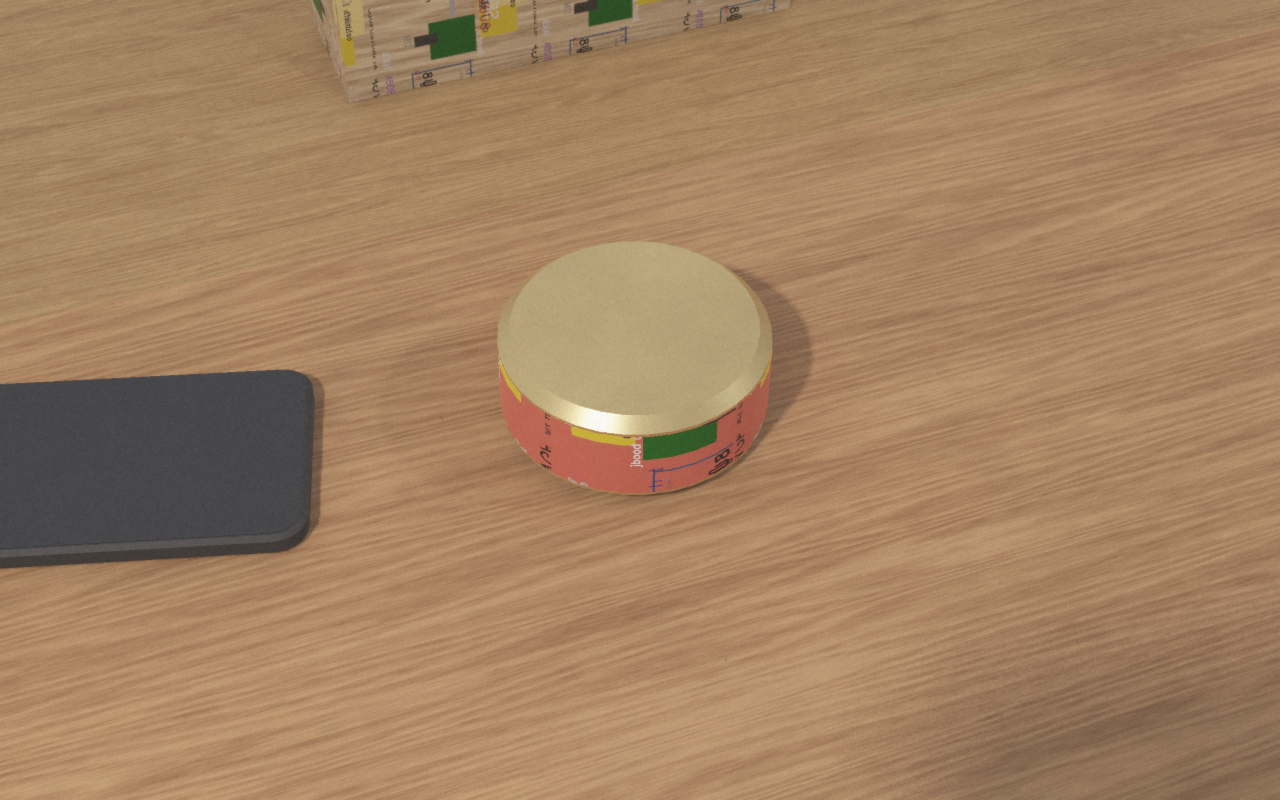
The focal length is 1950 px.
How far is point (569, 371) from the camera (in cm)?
58.5
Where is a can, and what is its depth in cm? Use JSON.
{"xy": [634, 367], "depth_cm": 58.6}
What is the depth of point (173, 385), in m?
0.616
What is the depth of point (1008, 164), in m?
0.710
